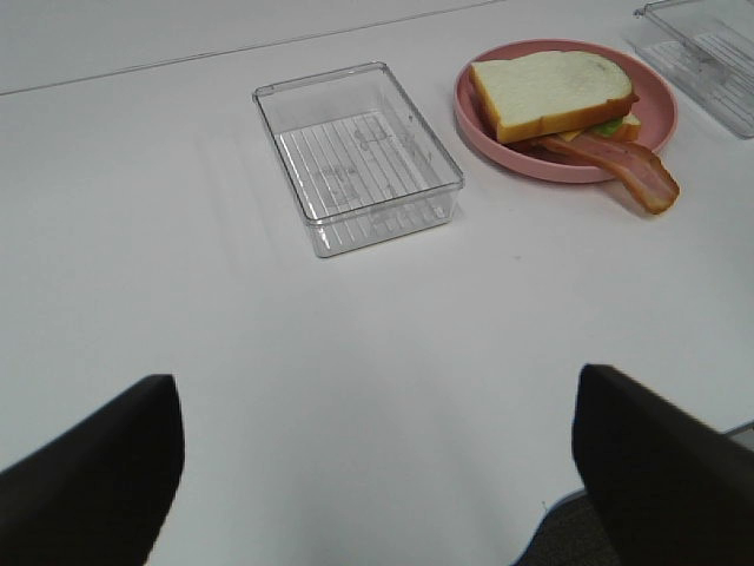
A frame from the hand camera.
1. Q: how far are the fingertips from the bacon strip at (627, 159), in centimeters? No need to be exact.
about 44 centimeters
